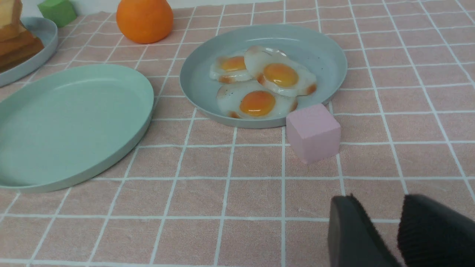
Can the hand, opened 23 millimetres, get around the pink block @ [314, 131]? no
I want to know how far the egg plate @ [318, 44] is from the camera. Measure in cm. Roughly 41.8 centimetres from the viewpoint.
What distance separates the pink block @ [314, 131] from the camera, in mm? I'd say 276 millimetres.
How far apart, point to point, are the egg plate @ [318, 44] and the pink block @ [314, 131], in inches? Just about 7.2 inches.
